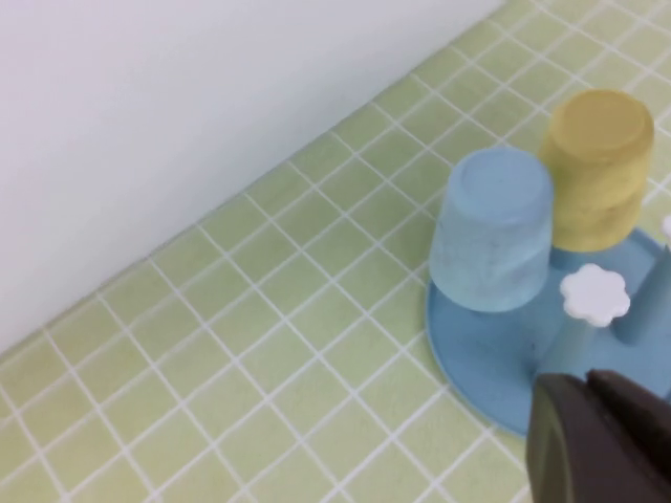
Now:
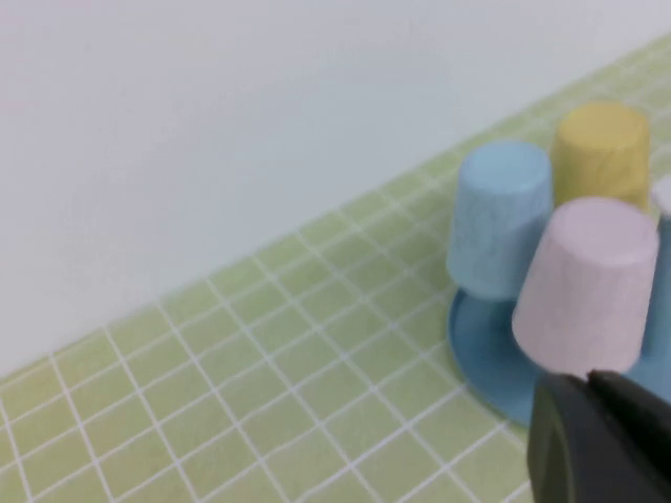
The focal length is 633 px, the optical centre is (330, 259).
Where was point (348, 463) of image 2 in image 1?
[336, 485]
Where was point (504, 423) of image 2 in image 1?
[491, 429]
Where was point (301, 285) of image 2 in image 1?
[262, 265]
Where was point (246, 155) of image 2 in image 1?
[187, 132]
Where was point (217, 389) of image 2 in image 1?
[186, 404]
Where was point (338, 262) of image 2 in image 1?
[299, 233]
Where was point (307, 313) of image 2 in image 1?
[273, 302]
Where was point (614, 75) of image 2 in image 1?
out of view
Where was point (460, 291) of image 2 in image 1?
hidden
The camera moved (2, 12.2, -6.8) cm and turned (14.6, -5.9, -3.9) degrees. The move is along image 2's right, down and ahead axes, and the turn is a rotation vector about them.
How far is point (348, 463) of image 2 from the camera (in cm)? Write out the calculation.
Match in image 1: (336, 485)
Lens distortion: small
With the camera's turn undone = (336, 485) rotated by (-14.6, 5.9, 3.9) degrees = (383, 694)
Disparity in y = 694 − 463 = 231 px
Pixels from centre = 694 − 259 = 435 px
Depth = (focal length × move down − pixels from centre × move ahead) / disparity = (633 × 12.2 − 435 × (-6.8)) / 231 = (7722.6 − (-2958)) / 231 = 10680.6 / 231 = 46.2 cm
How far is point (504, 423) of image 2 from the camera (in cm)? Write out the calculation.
Match in image 1: (491, 429)
Lens distortion: small
With the camera's turn undone = (491, 429) rotated by (-14.6, 5.9, 3.9) degrees = (566, 644)
Disparity in y = 644 − 423 = 221 px
Pixels from centre = 644 − 259 = 385 px
Depth = (focal length × move down − pixels from centre × move ahead) / disparity = (633 × 12.2 − 385 × (-6.8)) / 221 = (7722.6 − (-2618)) / 221 = 10340.6 / 221 = 46.8 cm
